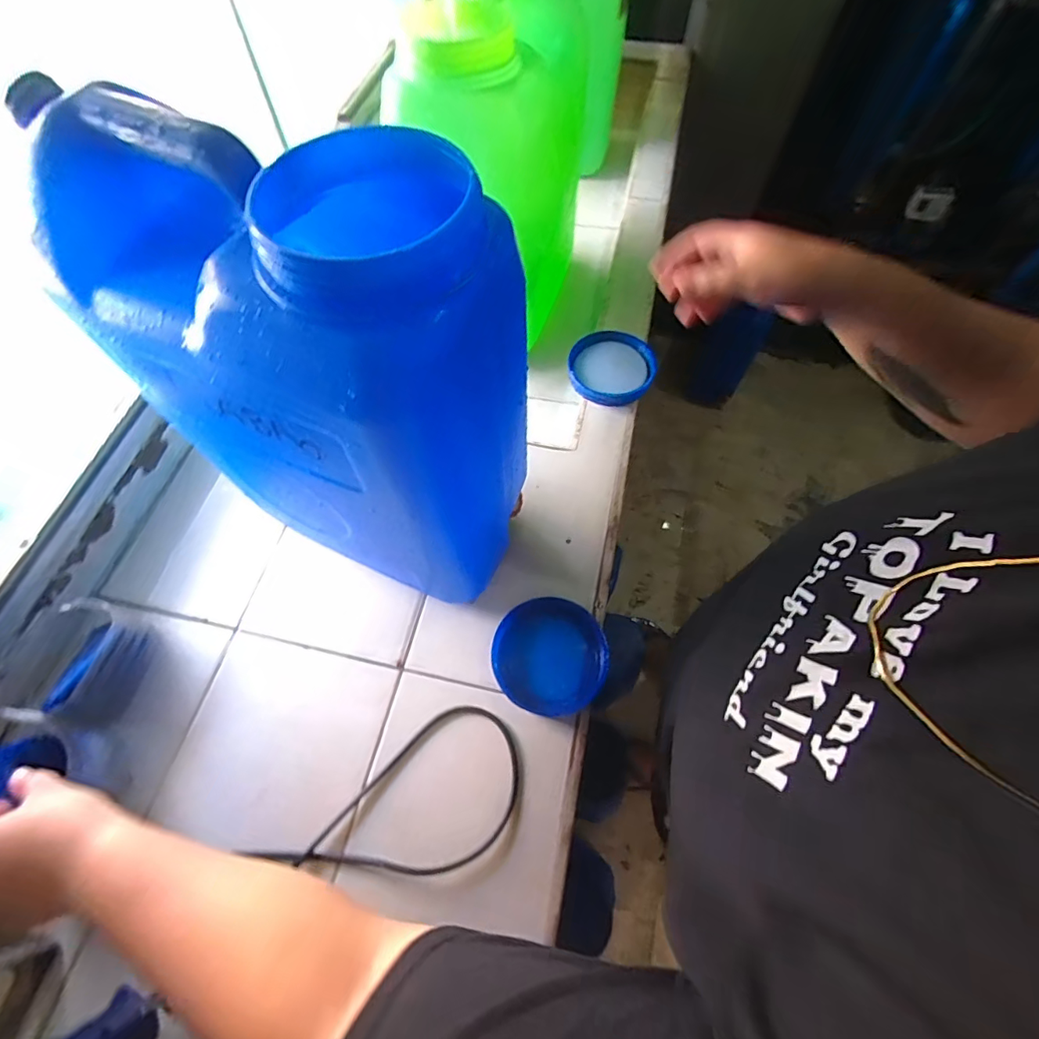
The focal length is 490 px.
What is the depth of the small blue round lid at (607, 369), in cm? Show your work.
Opposite edges: (567, 368), (657, 368)
Physical size ≈ 12.7 cm
Size in the image = 657 − 567 = 90 px
Distance = focal length × physical size ÷ size in the image = 490 × 12.7 ÷ 90 = 69.1 cm
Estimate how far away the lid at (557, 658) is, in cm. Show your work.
Opposite edges: (550, 597), (550, 719)
Physical size ≈ 13.2 cm
Size in the image = 719 − 597 = 122 px
Distance = focal length × physical size ÷ size in the image = 490 × 13.2 ÷ 122 = 53.0 cm
